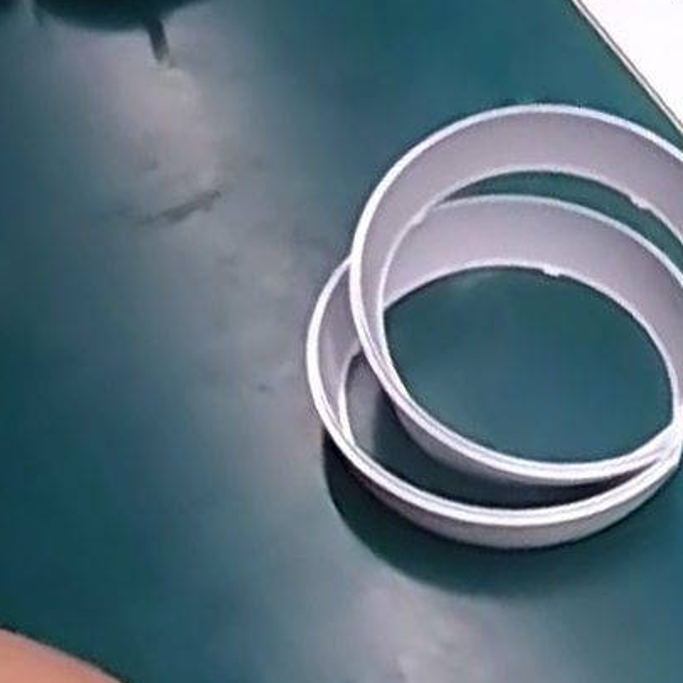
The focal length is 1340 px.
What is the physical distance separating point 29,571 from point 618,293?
0.667 feet

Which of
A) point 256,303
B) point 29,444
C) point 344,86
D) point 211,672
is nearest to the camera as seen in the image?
point 211,672

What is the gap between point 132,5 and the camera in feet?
1.799

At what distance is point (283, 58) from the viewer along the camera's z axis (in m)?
0.533

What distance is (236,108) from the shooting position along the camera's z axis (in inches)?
20.13

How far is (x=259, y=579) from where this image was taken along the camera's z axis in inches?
15.29

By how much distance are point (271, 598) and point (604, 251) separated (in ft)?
0.508

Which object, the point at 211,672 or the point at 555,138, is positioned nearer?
the point at 211,672

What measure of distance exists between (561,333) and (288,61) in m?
0.169

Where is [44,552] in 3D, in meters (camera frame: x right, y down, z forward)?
(-0.083, 0.058, 0.385)

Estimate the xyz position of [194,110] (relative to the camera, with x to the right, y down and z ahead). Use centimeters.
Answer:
(-5.6, -8.8, 50.9)

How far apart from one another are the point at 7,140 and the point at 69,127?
23 millimetres

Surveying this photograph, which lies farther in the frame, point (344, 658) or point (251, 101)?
point (251, 101)

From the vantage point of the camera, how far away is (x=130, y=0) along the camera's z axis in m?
0.547

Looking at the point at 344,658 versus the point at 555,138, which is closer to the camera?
the point at 344,658

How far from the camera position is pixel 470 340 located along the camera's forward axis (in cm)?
44.7

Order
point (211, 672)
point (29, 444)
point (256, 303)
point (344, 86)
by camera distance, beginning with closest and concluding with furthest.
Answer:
point (211, 672) → point (29, 444) → point (256, 303) → point (344, 86)

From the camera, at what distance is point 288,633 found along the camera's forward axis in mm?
377

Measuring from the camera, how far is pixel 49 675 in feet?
1.037

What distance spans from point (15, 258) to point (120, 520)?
114 mm

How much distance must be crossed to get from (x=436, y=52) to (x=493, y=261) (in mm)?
107

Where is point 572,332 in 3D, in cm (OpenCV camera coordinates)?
(7.6, -0.3, 44.2)

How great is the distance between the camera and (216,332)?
441 millimetres
